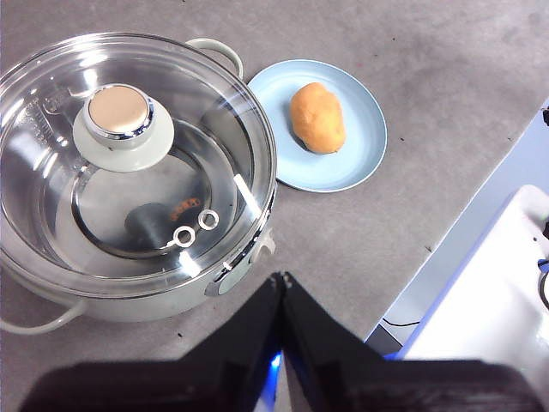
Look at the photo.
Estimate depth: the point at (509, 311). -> Approximately 476 mm.
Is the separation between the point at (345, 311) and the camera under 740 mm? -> Yes.
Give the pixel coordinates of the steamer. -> (129, 171)
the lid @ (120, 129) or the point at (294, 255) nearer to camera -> The lid @ (120, 129).
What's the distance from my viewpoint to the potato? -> Approximately 470 mm.
